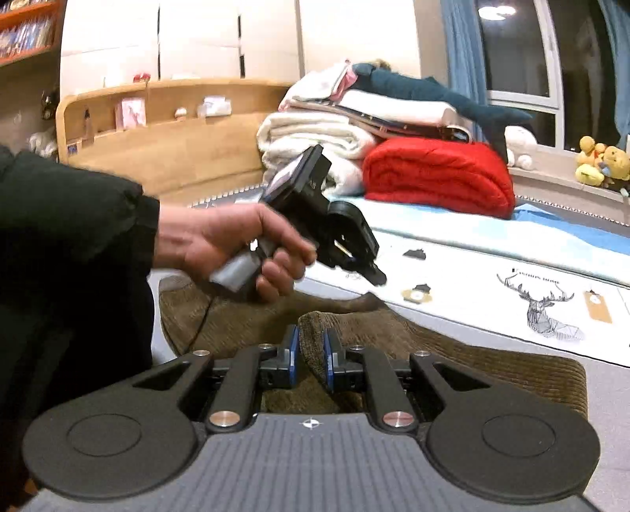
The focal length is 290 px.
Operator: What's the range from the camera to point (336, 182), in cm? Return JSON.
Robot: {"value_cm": 119.2}
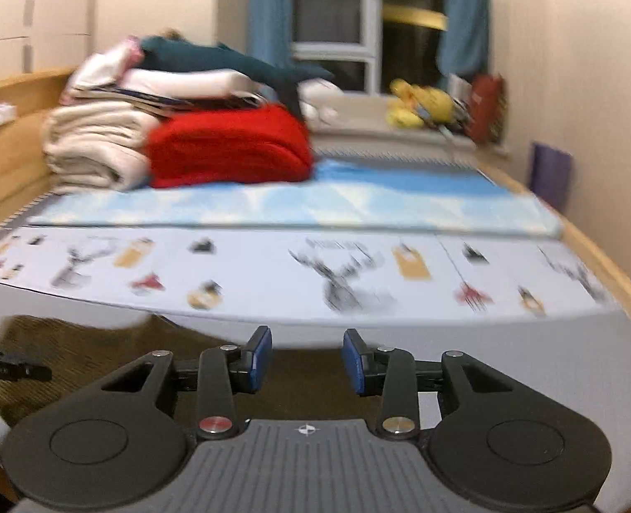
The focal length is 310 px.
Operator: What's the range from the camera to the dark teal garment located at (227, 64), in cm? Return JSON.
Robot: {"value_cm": 99.1}
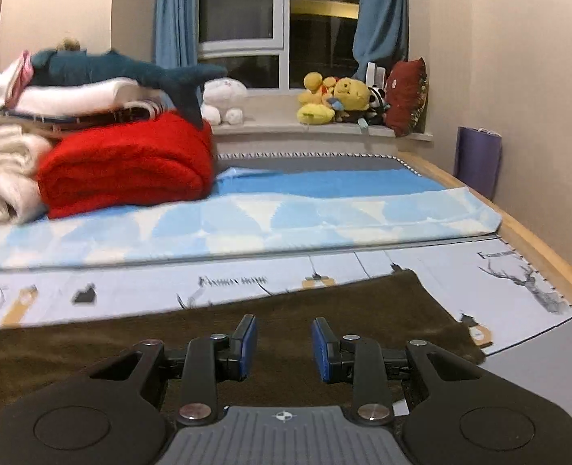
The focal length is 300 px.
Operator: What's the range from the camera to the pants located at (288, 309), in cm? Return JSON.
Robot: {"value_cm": 47.7}
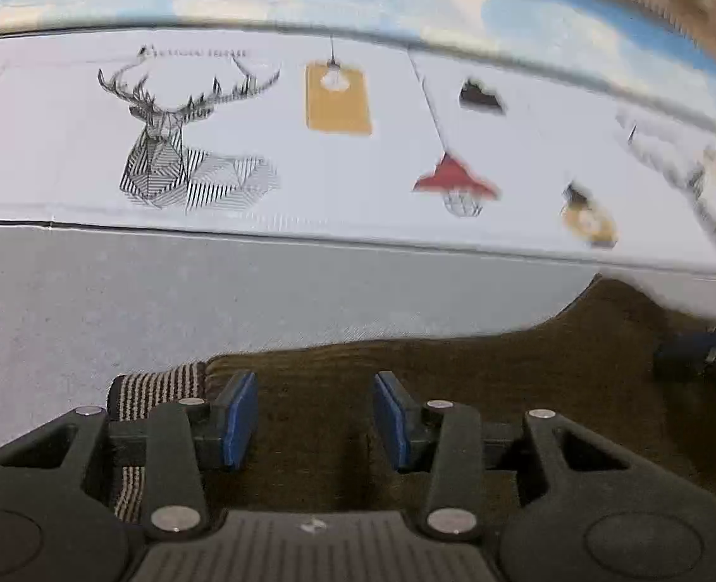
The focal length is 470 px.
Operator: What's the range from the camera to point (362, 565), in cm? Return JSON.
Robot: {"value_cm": 5.4}
